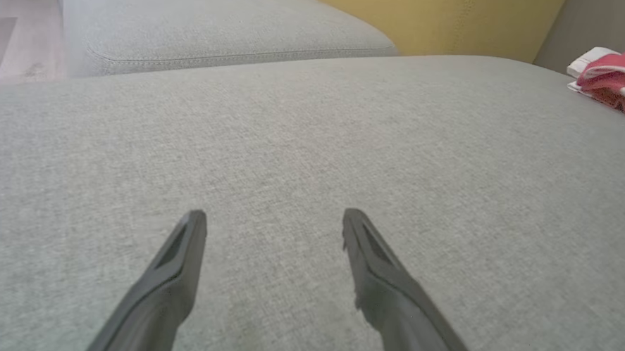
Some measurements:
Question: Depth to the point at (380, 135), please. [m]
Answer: ~0.218 metres

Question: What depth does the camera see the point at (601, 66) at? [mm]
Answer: ~385 millimetres

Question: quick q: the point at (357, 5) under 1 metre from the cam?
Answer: yes

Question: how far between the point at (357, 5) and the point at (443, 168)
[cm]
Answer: ~72.2 centimetres

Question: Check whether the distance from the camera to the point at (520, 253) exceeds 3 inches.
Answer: yes

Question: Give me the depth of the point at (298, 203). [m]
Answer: ~0.154 metres

